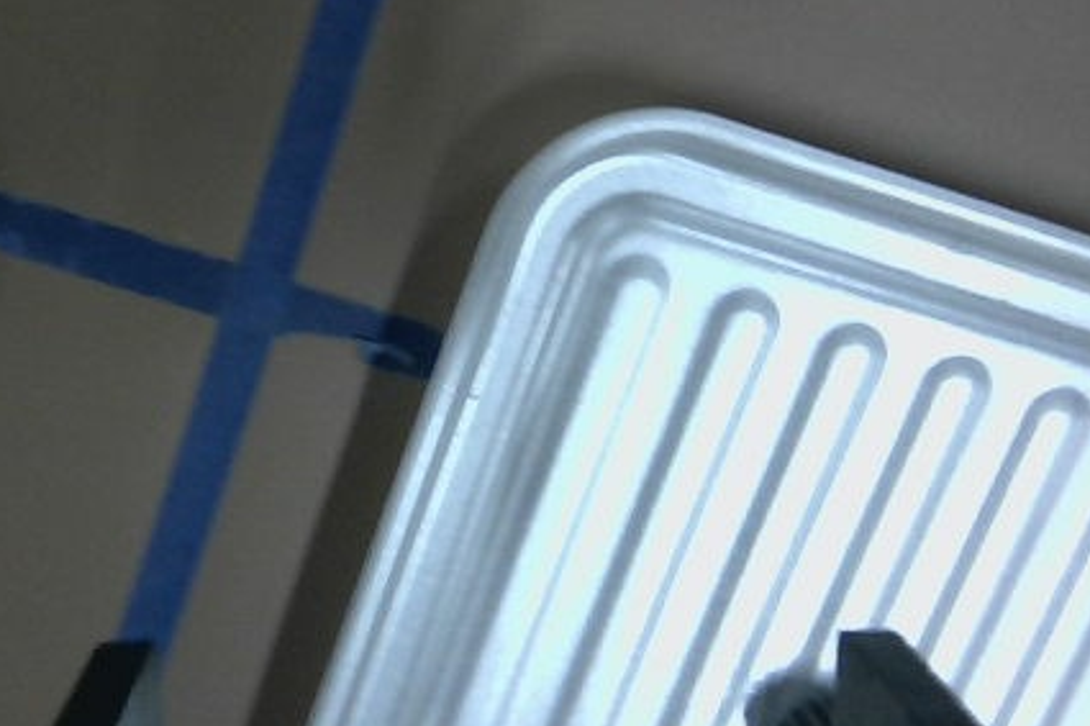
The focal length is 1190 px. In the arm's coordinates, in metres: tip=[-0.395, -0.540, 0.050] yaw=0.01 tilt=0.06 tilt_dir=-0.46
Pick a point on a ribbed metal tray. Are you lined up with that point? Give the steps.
Ribbed metal tray: at (770, 393)
Spot straight below the gripper: (456, 530)
Error right in the image ~ 0.055 m
Error up in the image ~ 0.023 m
Image right, in the arm's axes = (cos(yaw), sin(yaw)) = (cos(0.01), sin(0.01)) = (1.000, 0.010)
Image up, in the arm's axes = (-sin(yaw), cos(yaw)) = (-0.010, 1.000)
Move = error right * image right + error up * image up = 0.055 * (1.000, 0.010) + 0.023 * (-0.010, 1.000) = (0.055, 0.024) m
Target = tip + move = (-0.395, -0.540) + (0.055, 0.024) = (-0.340, -0.516) m
Distance to move = sqrt(0.055**2 + 0.024**2) = 0.060 m
Lined up (within 0.02 m)? 0.060 >= 0.02, so no
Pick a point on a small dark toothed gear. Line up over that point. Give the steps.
Small dark toothed gear: at (788, 709)
Spot straight below the gripper: (456, 530)
Error right in the image ~ 0.062 m
Error up in the image ~ -0.038 m
Image right, in the arm's axes = (cos(yaw), sin(yaw)) = (cos(0.01), sin(0.01)) = (1.000, 0.010)
Image up, in the arm's axes = (-sin(yaw), cos(yaw)) = (-0.010, 1.000)
Move = error right * image right + error up * image up = 0.062 * (1.000, 0.010) + (-0.038) * (-0.010, 1.000) = (0.062, -0.037) m
Target = tip + move = (-0.395, -0.540) + (0.062, -0.037) = (-0.333, -0.577) m
Distance to move = sqrt(0.062**2 + (-0.037)**2) = 0.072 m
Lined up before the move (within 0.02 m)? 0.072 >= 0.02, so no
